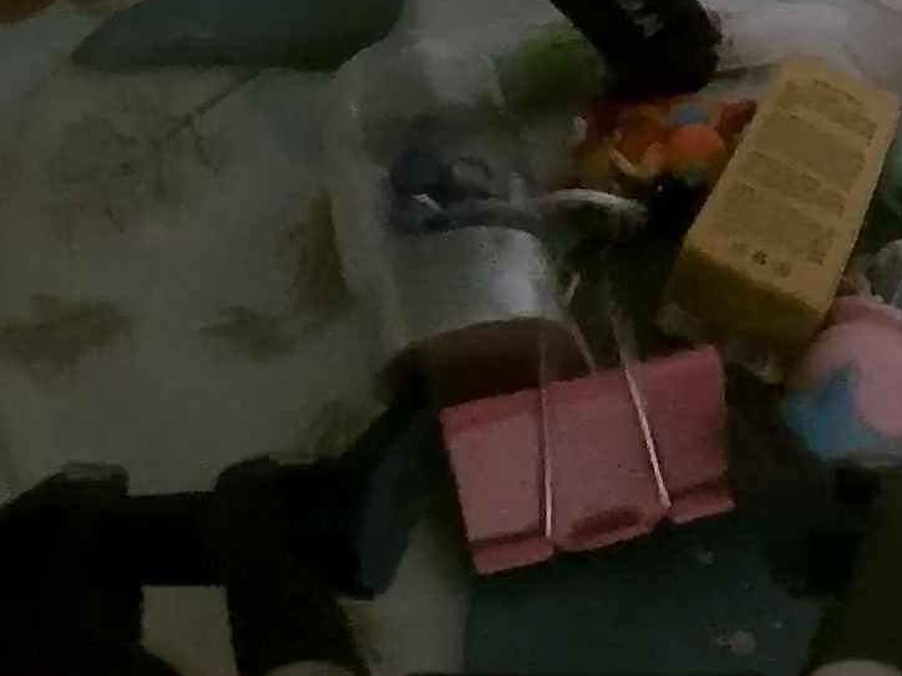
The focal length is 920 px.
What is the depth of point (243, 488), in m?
0.09
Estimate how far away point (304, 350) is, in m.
0.17
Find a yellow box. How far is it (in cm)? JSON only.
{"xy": [770, 244], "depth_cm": 16.8}
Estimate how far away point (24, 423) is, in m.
0.15
